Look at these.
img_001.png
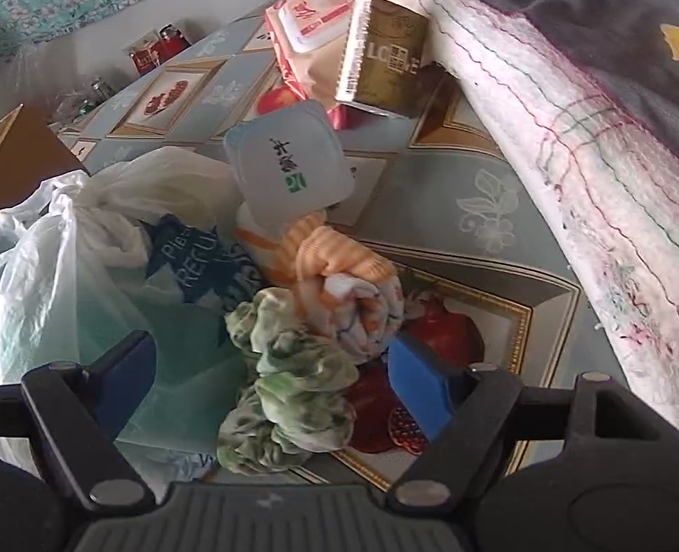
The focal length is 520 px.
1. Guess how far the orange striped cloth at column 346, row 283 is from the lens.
Roughly 23.6 cm.
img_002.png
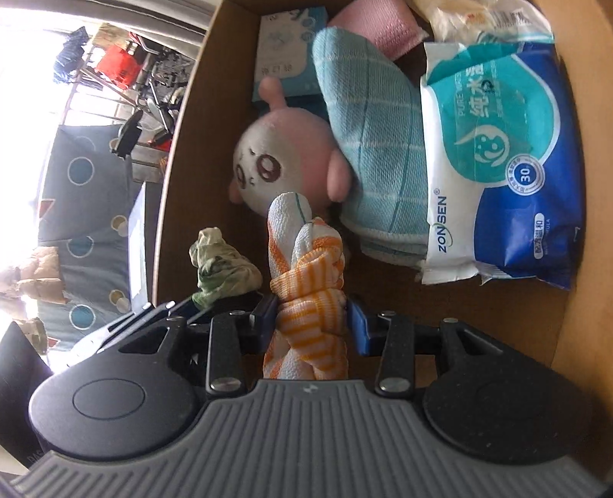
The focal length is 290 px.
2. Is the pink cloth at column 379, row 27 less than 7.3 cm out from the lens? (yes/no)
No.
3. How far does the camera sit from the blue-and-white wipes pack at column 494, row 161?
The camera is 11.0 cm from the blue-and-white wipes pack at column 494, row 161.
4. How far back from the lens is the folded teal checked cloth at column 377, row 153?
Depth: 15.7 cm.
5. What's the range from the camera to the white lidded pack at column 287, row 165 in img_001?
Looks like 28.8 cm.
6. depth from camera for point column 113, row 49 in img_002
Maybe 122.2 cm.
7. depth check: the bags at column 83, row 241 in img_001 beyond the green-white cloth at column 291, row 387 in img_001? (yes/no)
Yes.
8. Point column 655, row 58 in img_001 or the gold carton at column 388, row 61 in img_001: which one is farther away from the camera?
The farther one is the gold carton at column 388, row 61 in img_001.
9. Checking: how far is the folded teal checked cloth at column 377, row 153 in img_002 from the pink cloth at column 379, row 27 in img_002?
I'd say 11.3 cm.
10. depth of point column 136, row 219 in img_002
Depth: 115.2 cm.
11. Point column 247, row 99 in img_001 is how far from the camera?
Maybe 46.7 cm.
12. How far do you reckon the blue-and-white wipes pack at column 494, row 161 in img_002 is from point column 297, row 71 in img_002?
19.5 cm or so.
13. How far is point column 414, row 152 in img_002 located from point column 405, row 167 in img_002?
approx 1.1 cm
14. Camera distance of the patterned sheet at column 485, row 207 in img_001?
It's roughly 27.6 cm from the lens.
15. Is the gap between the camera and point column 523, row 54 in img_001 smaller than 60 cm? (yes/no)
Yes.
